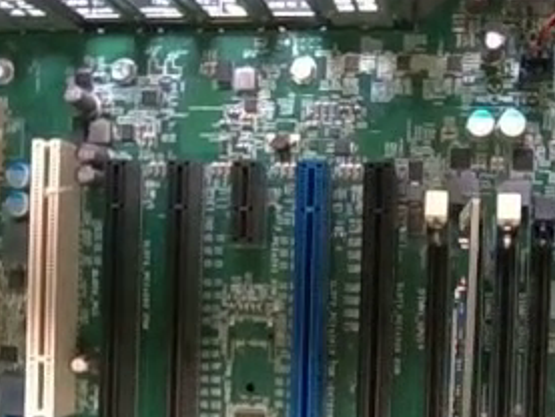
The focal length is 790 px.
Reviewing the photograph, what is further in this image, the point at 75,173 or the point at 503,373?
the point at 75,173

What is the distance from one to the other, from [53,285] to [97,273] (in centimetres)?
1.6

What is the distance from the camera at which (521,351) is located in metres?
0.226

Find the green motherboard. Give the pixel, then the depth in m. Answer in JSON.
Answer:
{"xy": [231, 353], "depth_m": 0.251}

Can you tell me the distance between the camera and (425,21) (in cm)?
24.7

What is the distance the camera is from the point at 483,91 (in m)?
0.240

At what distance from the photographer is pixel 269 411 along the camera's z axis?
0.807 ft

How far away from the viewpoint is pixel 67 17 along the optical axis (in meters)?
0.265

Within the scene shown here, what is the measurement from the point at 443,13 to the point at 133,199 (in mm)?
112

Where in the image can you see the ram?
(465, 391)

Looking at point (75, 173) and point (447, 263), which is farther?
point (75, 173)

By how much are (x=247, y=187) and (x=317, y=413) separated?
2.84 inches

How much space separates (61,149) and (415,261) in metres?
0.114

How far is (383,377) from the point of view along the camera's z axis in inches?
9.22

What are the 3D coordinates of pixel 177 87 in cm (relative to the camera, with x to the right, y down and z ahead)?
(-3.1, -3.8, 26.4)

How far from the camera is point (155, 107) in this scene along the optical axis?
26.5cm

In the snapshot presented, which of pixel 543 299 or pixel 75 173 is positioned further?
pixel 75 173

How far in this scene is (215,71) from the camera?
0.262 m

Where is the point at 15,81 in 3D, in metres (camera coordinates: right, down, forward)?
(-0.084, -0.041, 0.277)
